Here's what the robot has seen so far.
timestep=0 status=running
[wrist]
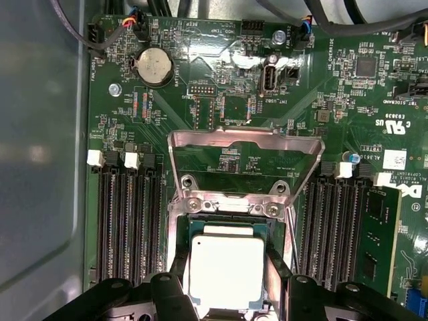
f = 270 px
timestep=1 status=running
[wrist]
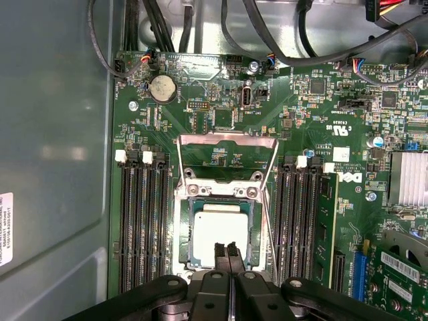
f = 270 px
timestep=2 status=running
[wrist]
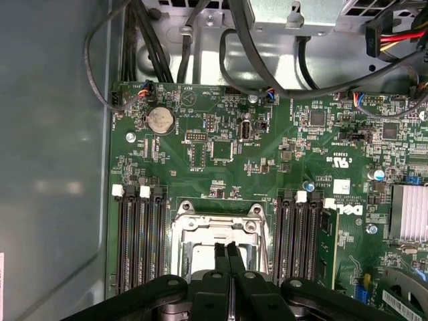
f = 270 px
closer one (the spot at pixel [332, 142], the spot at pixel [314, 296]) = The spot at pixel [314, 296]
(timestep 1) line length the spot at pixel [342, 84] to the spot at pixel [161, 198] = 174 mm
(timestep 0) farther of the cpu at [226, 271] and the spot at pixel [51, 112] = The cpu at [226, 271]
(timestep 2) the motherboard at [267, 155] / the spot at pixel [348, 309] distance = 136 mm
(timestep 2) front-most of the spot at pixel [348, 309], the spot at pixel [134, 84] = The spot at pixel [348, 309]
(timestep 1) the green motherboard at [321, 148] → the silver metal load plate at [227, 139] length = 78 mm
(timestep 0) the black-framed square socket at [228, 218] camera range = 159 mm
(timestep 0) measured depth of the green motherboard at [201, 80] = 156 mm
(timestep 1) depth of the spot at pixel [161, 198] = 215 mm
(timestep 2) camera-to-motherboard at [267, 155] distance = 211 mm
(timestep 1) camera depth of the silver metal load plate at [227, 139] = 206 mm
